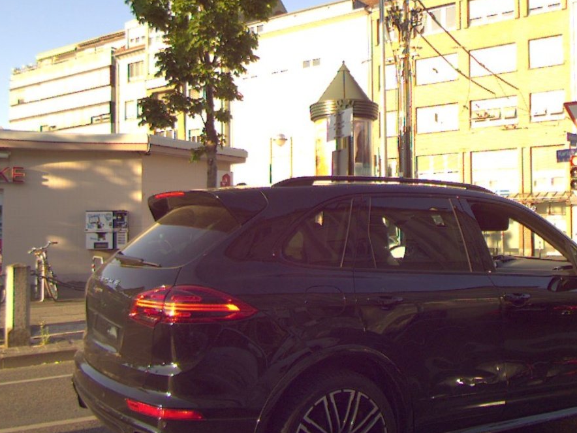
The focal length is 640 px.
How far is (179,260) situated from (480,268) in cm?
185

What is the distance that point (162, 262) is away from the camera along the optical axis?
3044 mm

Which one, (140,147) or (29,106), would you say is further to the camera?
(29,106)

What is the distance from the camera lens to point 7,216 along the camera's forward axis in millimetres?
17663

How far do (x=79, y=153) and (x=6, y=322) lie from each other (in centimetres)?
1048

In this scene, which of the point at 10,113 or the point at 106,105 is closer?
the point at 106,105

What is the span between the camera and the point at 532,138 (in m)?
38.2

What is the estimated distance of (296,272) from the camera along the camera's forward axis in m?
3.31

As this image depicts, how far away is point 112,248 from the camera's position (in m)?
3.46

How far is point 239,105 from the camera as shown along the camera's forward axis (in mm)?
51817

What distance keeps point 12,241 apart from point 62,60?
2041 inches

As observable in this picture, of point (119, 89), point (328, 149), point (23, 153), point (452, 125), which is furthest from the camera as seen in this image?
point (119, 89)

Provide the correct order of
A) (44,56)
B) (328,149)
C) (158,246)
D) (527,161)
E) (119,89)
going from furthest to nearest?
1. (44,56)
2. (119,89)
3. (527,161)
4. (328,149)
5. (158,246)

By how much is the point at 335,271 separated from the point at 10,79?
246ft

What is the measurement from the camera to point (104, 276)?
134 inches

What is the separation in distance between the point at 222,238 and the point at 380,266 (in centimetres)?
88

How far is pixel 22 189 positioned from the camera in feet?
58.5

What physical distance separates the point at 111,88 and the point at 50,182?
45.5 m

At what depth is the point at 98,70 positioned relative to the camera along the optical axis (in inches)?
2417

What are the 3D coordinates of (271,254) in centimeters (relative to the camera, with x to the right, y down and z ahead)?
(-8, 18, 309)

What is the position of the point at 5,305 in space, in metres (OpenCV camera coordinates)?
(-3.66, 1.11, 8.46)

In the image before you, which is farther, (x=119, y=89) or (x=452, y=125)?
(x=119, y=89)

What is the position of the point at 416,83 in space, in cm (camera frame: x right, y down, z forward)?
(858, -850, 4257)
